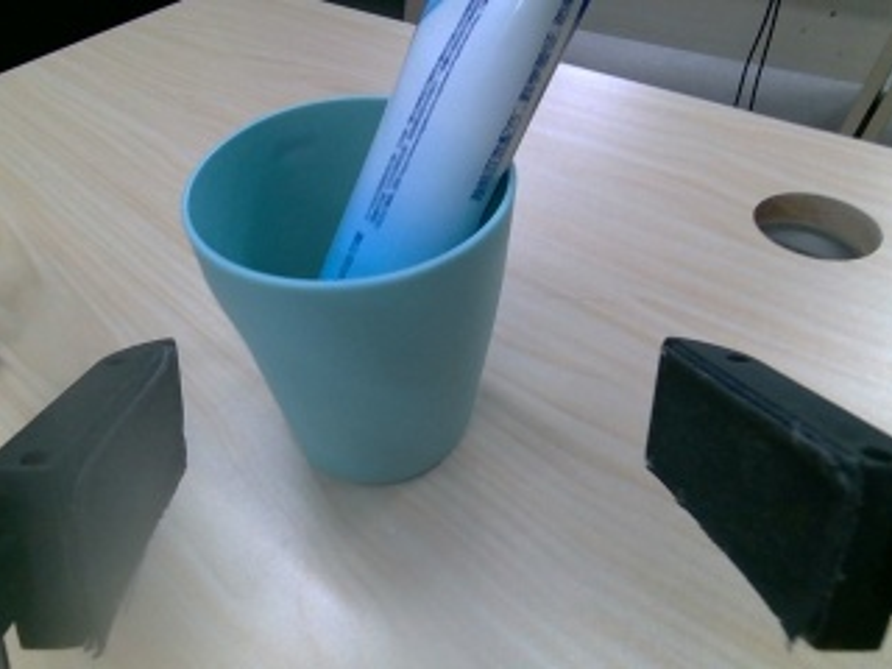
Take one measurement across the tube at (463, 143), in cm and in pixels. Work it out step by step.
Real size ~ 3.4 cm
Edge pixels: (389, 107), (509, 166)
Size in pixels = sqrt((509 - 389)**2 + (166 - 107)**2) = 134 px
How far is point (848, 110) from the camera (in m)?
1.228
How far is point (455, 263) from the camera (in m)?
0.134
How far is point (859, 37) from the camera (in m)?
1.106
